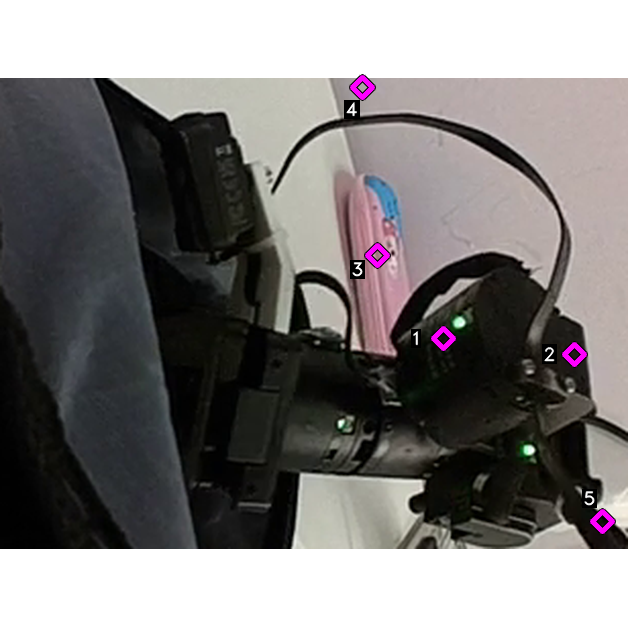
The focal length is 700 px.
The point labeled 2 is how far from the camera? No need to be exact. 26 cm.
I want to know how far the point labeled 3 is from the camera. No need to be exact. About 73 cm.
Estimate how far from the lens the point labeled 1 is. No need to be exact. Looks like 26 cm.
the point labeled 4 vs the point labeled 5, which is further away Farther: the point labeled 4
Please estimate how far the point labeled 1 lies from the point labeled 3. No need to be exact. Roughly 48 cm.
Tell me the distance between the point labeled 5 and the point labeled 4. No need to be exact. Approximately 65 cm.
